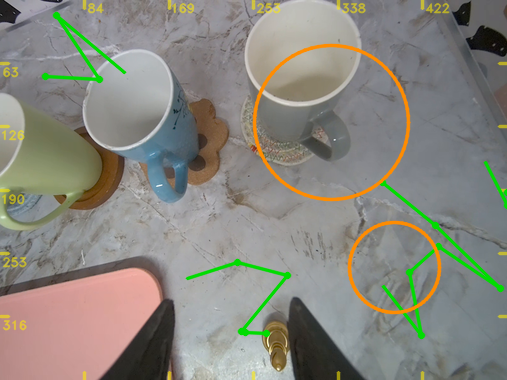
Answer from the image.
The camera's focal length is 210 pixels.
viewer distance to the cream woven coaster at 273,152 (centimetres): 25
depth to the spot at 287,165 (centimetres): 25
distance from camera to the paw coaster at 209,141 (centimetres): 26
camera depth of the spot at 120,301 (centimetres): 24
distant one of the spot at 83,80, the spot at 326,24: spot at 83,80
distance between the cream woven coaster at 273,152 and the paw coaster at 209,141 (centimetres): 8
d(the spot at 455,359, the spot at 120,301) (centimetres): 34
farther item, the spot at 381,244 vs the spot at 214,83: spot at 214,83
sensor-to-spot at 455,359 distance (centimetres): 22
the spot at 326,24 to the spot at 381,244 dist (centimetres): 20
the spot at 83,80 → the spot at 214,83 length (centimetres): 21
